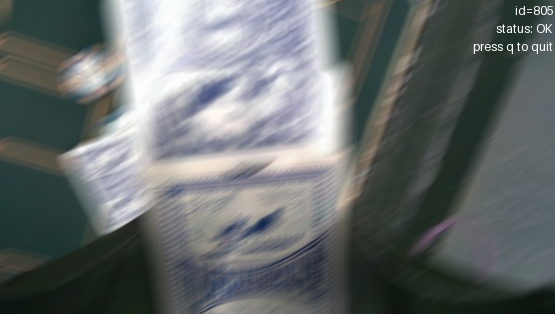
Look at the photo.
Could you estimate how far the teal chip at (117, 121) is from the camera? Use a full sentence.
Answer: Looking through the camera, the teal chip at (117, 121) is about 30.6cm away.
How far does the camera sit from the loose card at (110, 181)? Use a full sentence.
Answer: The loose card at (110, 181) is at a depth of 32.0cm.
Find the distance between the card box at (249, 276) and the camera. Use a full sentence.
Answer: The range from the camera to the card box at (249, 276) is 11.8cm.
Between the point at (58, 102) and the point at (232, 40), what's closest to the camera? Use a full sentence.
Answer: Looking at the point at (58, 102) and the point at (232, 40), what sits nearer the lens is the point at (232, 40).
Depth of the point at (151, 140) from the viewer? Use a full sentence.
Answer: The point at (151, 140) is at a depth of 10.2cm.
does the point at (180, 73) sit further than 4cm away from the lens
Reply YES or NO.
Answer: YES
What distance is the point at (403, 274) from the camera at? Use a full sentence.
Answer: As far as I can tell, the point at (403, 274) is 7.3cm from the camera.
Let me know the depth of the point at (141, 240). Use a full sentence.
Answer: The point at (141, 240) appears at a camera distance of 10.0cm.
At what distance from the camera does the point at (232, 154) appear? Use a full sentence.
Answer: The point at (232, 154) appears at a camera distance of 10.6cm.
